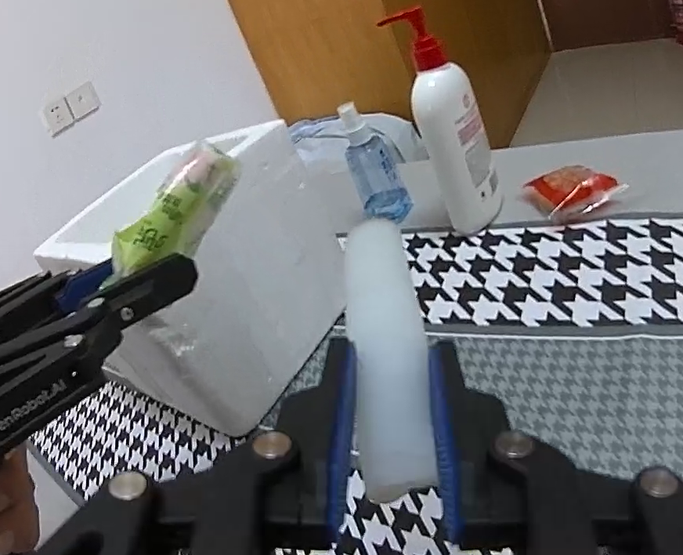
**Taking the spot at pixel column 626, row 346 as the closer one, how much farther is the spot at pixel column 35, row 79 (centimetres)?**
78.0

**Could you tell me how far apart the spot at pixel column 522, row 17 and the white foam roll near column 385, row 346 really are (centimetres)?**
318.0

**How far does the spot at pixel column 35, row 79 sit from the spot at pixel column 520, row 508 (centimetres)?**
141.1

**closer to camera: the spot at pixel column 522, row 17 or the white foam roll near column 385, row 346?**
white foam roll near column 385, row 346

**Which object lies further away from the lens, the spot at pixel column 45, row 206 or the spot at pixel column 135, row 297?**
spot at pixel column 45, row 206

